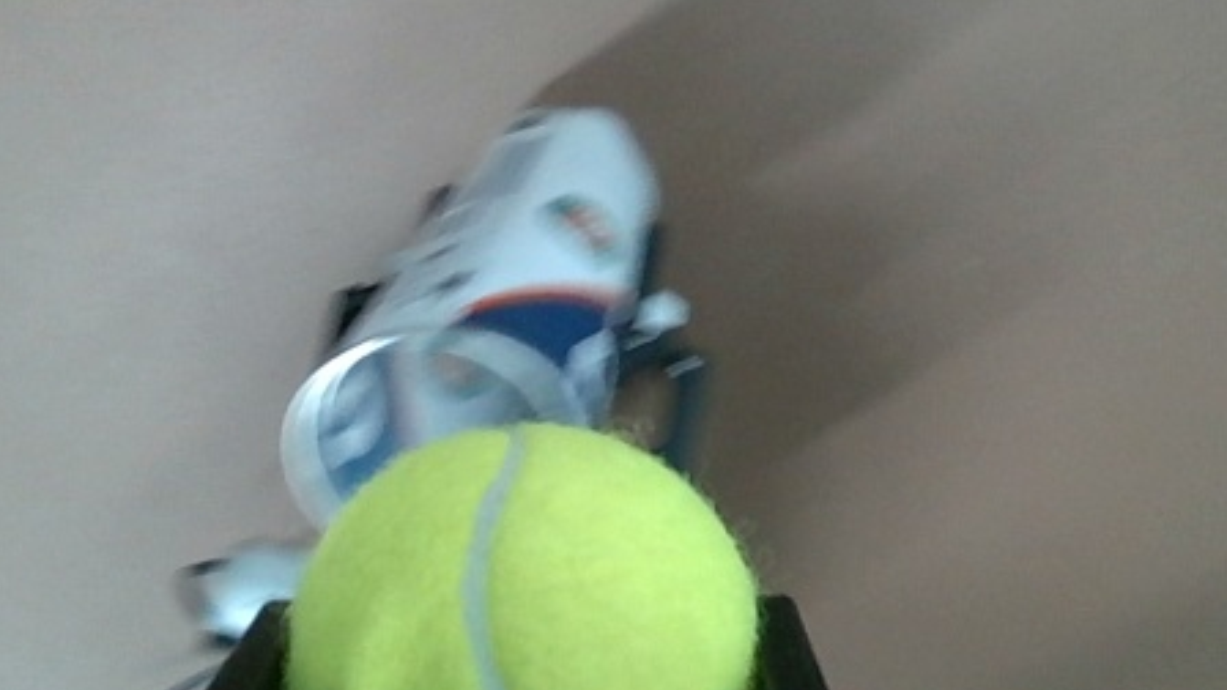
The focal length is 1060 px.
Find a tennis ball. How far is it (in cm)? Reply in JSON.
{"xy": [521, 647], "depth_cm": 11.4}
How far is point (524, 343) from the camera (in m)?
0.290
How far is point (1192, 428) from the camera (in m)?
0.475
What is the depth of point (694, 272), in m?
0.466
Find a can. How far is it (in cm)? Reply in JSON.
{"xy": [491, 324], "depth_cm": 29.0}
